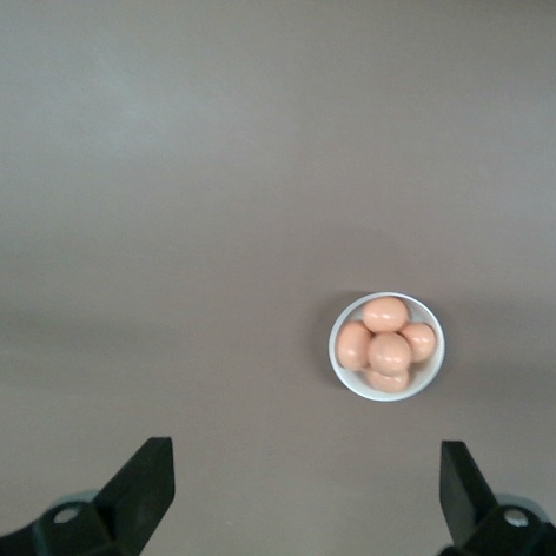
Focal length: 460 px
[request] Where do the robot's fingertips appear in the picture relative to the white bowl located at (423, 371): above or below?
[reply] Below.
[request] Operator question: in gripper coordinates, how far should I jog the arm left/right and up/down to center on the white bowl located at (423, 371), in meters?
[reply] 0.102m to the right; 0.071m down.
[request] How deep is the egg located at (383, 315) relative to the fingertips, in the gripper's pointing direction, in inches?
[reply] 11.9in.
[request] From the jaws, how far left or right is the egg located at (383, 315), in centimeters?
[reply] 5.7cm to the right.
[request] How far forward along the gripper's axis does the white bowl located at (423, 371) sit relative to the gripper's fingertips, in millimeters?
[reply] 318mm.
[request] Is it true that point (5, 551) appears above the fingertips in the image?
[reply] No.
